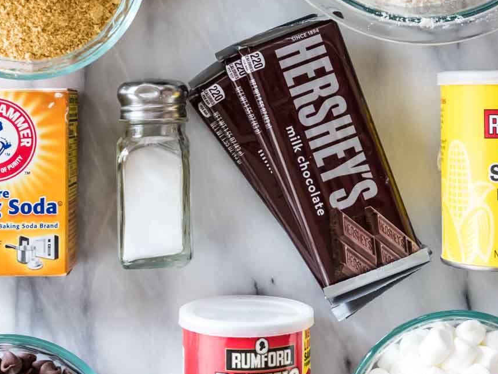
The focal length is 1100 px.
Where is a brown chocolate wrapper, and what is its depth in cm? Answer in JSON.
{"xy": [325, 160], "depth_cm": 57.2}
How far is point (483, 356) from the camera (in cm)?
54.0
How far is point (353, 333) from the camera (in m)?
0.596
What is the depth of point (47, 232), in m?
0.551
